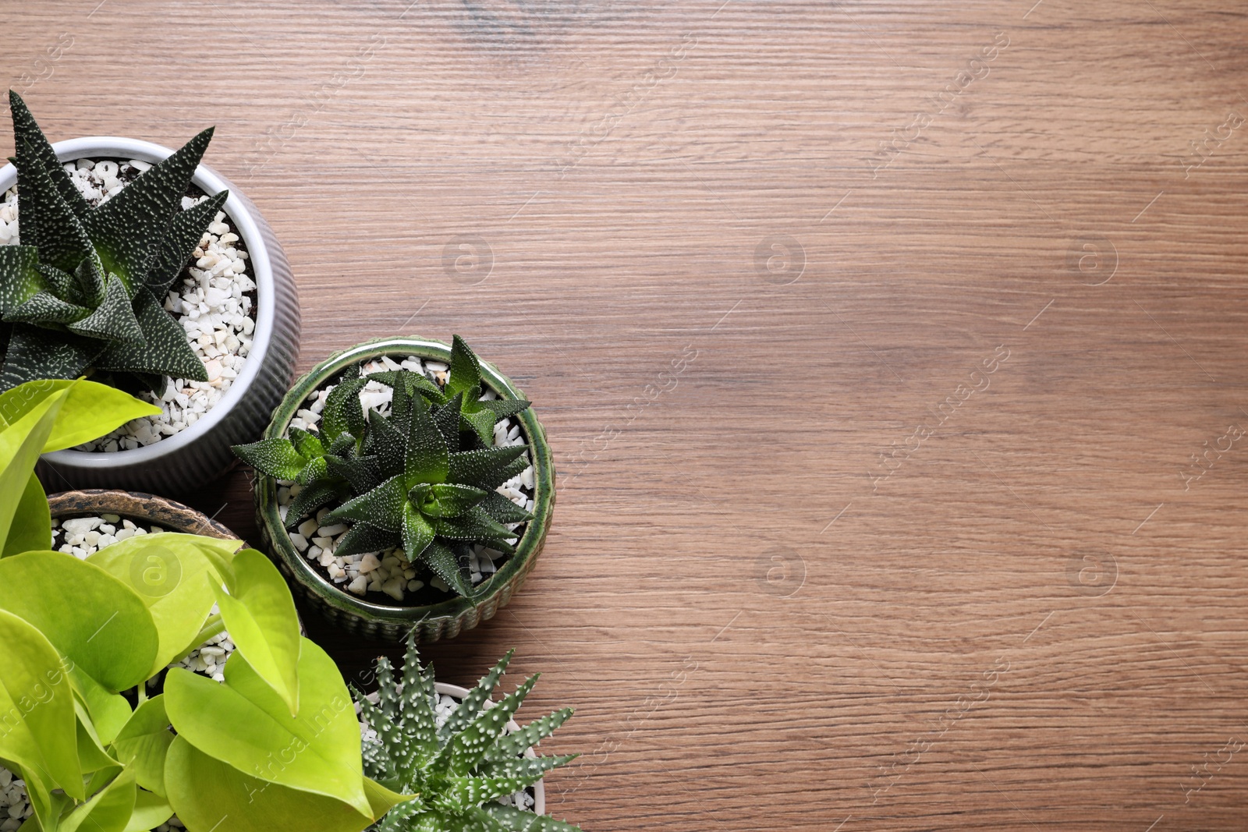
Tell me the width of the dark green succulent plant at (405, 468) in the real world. Roughly 88mm
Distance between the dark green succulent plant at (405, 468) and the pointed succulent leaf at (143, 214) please Roughly 109mm
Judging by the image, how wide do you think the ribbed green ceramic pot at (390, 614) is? Roughly 96mm
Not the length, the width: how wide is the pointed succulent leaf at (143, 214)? Roughly 19mm
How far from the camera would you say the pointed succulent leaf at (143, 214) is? Roughly 443mm
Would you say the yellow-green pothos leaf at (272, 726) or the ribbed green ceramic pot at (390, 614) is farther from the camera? The ribbed green ceramic pot
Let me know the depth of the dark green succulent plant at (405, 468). Roughly 450mm
